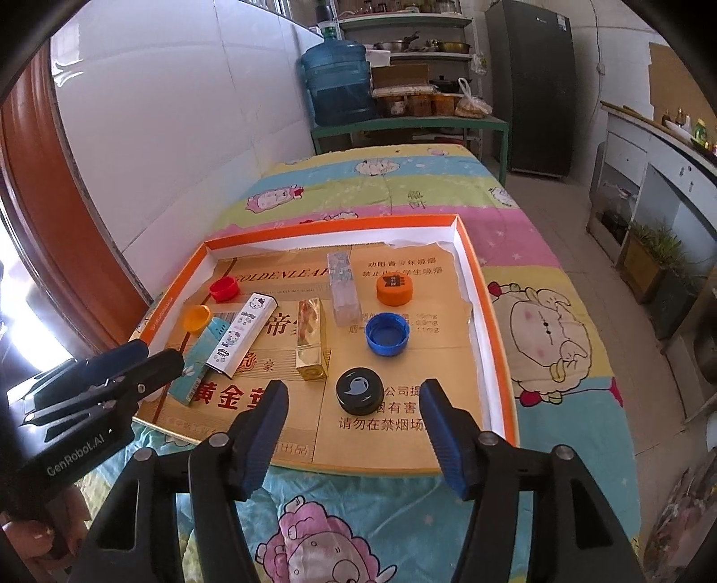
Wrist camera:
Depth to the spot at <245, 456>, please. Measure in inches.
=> 2.7 inches.
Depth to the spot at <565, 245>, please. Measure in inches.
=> 40.8 inches.
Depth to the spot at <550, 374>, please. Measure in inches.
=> 6.2 inches.
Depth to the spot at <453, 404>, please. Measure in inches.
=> 6.3 inches.
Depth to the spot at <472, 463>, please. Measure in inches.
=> 2.5 inches.
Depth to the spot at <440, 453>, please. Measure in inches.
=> 3.2 inches.
